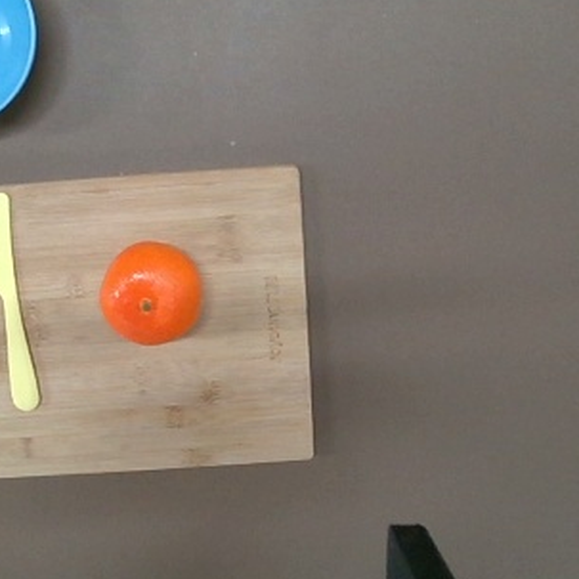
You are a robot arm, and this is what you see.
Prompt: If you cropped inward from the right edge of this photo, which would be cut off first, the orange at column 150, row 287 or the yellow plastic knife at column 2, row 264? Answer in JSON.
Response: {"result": "the orange"}

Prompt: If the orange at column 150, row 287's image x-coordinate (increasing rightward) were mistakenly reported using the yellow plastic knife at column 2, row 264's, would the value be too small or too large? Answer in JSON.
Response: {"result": "too small"}

